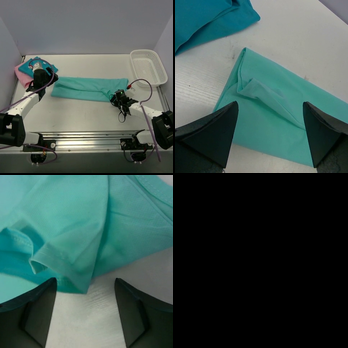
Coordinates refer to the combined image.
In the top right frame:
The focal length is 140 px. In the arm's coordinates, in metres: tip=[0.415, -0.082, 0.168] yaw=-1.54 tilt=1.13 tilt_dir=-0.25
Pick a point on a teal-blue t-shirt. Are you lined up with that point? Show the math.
Teal-blue t-shirt: at (197, 21)
Spot straight below the gripper: (234, 107)
Offset right in the picture: about -0.078 m
Offset up in the picture: about 0.126 m
Picture right, in the arm's axes = (cos(yaw), sin(yaw)) = (cos(-1.54), sin(-1.54)) = (0.031, -1.000)
Picture up, in the arm's axes = (-sin(yaw), cos(yaw)) = (1.000, 0.031)
Move = offset right * picture right + offset up * picture up = -0.078 * (0.031, -1.000) + 0.126 * (1.000, 0.031) = (0.124, 0.082) m
Target = tip + move = (0.415, -0.082) + (0.124, 0.082) = (0.539, 0.000) m
Length of the move = sqrt(0.124^2 + 0.082^2) = 0.149 m
Lined up (within 0.02 m)? 0.149 >= 0.02, so no
